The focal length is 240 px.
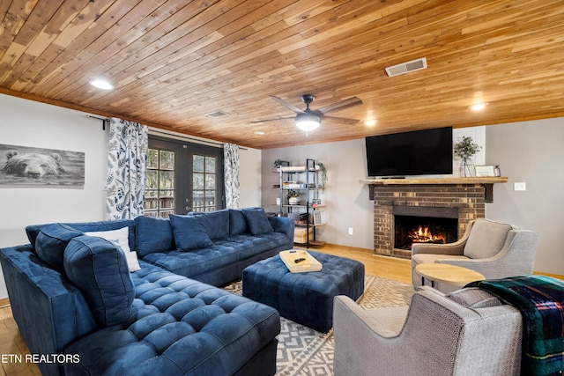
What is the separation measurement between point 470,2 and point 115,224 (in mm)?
3484

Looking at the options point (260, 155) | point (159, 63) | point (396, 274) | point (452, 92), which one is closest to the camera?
point (159, 63)

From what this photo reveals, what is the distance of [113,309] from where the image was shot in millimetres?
1326

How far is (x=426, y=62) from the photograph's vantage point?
2039 millimetres

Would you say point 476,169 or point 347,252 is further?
point 347,252

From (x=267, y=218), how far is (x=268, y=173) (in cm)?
219

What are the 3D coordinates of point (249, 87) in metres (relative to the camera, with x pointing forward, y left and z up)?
(2.60, 0.34, 1.07)

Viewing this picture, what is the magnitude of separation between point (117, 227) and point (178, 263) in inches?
31.8

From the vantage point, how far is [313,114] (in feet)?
8.41

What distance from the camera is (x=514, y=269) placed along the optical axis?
2213mm

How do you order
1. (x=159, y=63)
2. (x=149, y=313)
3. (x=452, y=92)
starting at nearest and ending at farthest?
(x=149, y=313) < (x=159, y=63) < (x=452, y=92)

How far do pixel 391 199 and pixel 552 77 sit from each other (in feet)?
8.46

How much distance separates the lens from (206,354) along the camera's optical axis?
114cm

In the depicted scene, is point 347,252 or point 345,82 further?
point 347,252

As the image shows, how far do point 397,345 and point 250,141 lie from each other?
4.96 metres

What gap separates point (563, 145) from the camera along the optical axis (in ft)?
11.0

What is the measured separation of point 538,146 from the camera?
11.5 feet

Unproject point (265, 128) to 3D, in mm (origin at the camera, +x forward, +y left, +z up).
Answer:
(4234, 283, 1041)

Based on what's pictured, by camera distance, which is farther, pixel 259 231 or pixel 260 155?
pixel 260 155

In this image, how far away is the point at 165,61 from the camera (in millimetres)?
2086

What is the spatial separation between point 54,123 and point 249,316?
350 centimetres

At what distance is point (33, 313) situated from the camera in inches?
56.4

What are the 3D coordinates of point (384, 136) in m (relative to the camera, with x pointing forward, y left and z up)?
(4.46, -1.88, 0.95)
